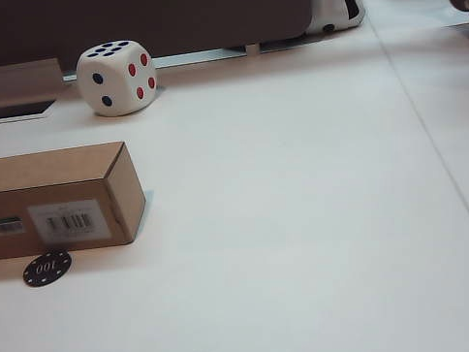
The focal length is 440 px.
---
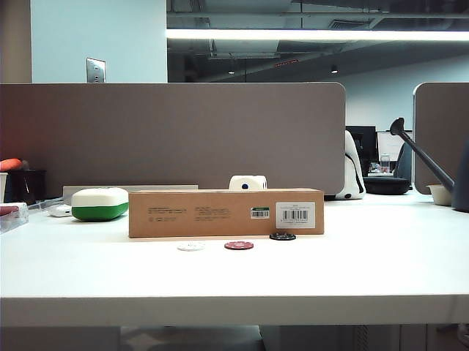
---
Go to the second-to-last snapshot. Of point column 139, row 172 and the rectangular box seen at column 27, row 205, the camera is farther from point column 139, row 172.
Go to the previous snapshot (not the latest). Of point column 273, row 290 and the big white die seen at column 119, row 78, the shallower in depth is point column 273, row 290.
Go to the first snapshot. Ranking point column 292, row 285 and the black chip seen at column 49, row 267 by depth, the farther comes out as the black chip seen at column 49, row 267.
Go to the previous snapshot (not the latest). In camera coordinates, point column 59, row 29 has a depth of 74.1cm.
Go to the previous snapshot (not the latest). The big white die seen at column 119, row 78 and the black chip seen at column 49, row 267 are 30.5cm apart.
